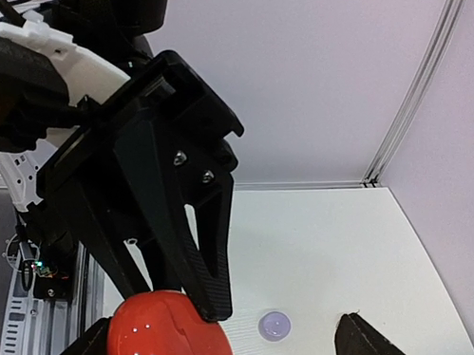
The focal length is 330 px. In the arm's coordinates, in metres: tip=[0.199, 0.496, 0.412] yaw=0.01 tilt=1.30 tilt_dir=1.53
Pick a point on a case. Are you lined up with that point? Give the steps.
Case: pixel (171, 349)
Spot straight below the gripper: (224, 343)
Offset right in the image ≈ -0.017 m
Offset up in the image ≈ -0.008 m
Image right, in the arm's axes = (cos(yaw), sin(yaw)) = (cos(0.01), sin(0.01)) = (1.000, 0.010)
Image up, in the arm's axes = (-sin(yaw), cos(yaw)) = (-0.010, 1.000)
Move = offset right * image right + offset up * image up = -0.017 * (1.000, 0.010) + (-0.008) * (-0.010, 1.000) = (-0.017, -0.008) m
Target = tip + move = (0.199, 0.496) + (-0.017, -0.008) = (0.182, 0.488) m
Distance to move = sqrt((-0.017)^2 + (-0.008)^2) = 0.019 m
Lined up (within 0.02 m)? 0.019 < 0.02, so yes
